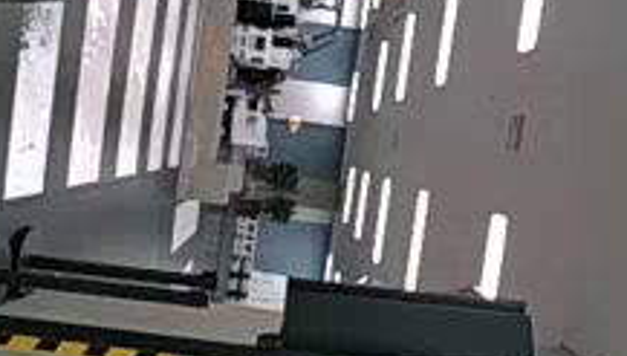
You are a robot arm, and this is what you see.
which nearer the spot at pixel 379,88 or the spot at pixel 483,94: The spot at pixel 483,94.
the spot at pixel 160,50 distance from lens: 487 cm.
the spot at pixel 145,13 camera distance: 426 cm.
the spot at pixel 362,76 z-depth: 1177 cm.
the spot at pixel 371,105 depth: 1087 cm.
